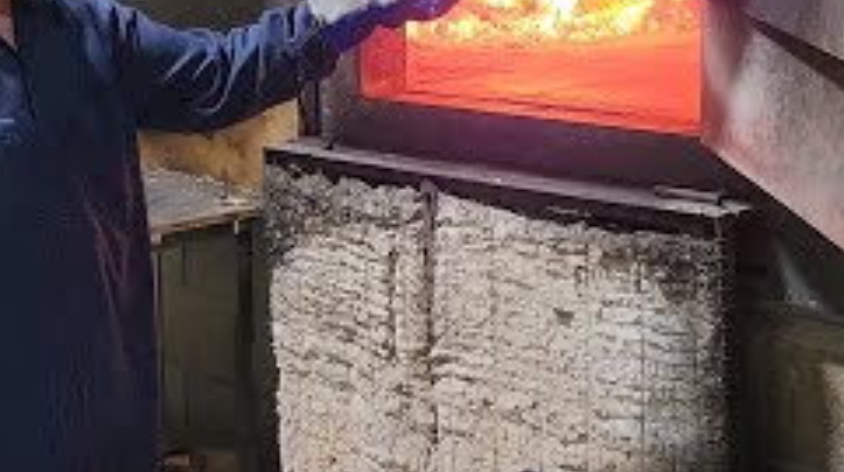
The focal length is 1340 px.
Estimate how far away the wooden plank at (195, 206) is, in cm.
318.0
